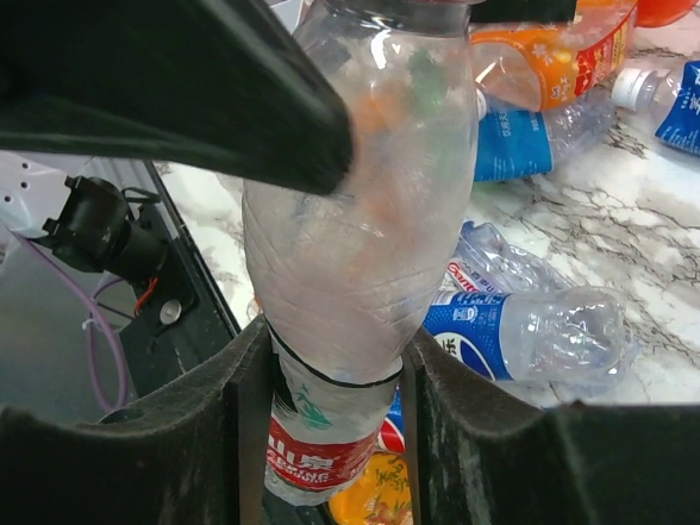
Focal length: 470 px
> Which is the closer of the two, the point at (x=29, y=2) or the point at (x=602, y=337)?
The point at (x=29, y=2)
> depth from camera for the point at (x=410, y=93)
83 mm
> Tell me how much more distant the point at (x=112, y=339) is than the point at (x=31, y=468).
509 mm
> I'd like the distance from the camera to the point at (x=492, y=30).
360 mm
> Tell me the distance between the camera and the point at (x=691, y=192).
348 mm
